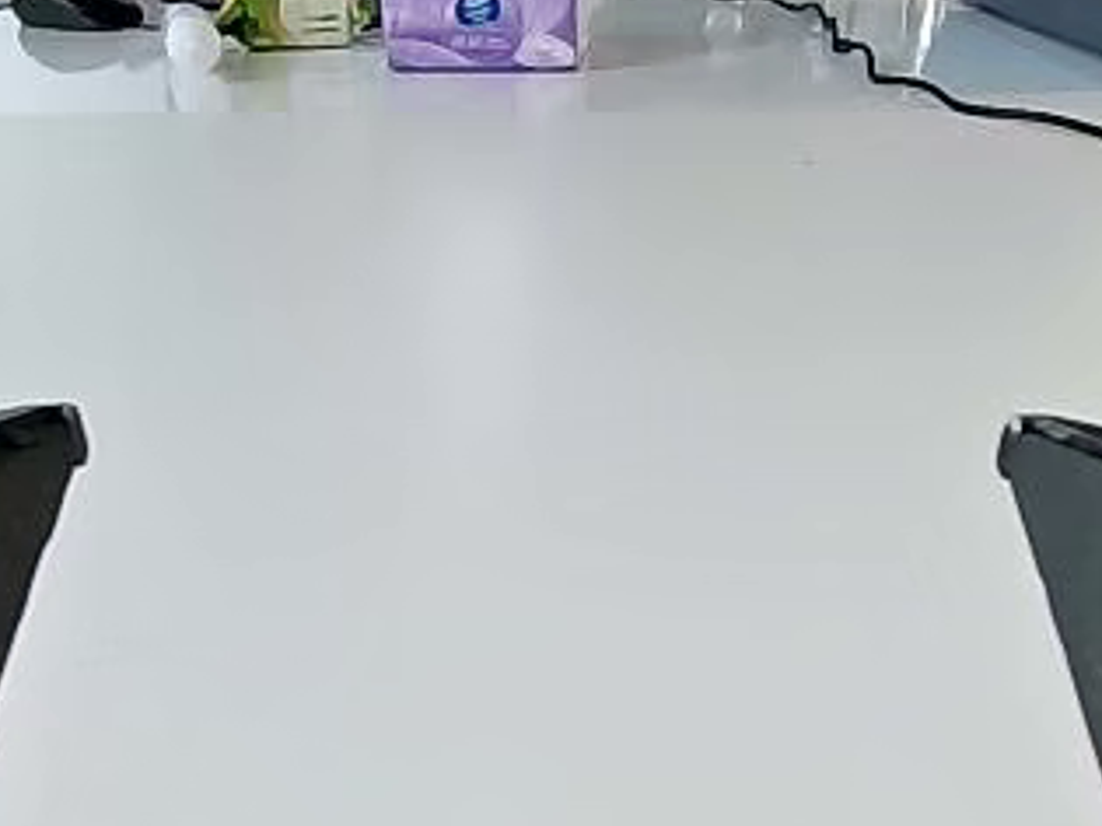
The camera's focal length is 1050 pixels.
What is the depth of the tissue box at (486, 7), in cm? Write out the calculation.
True size: about 11.9 cm
Opposite edges: (383, 7), (578, 7)
Size in pixels = 578 - 383 = 195 px
Distance = focal length * true size / size in pixels = 1050 * 11.9 / 195 = 64.1 cm
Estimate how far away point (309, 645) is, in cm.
20.3
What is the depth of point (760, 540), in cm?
22.6
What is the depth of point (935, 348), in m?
0.30
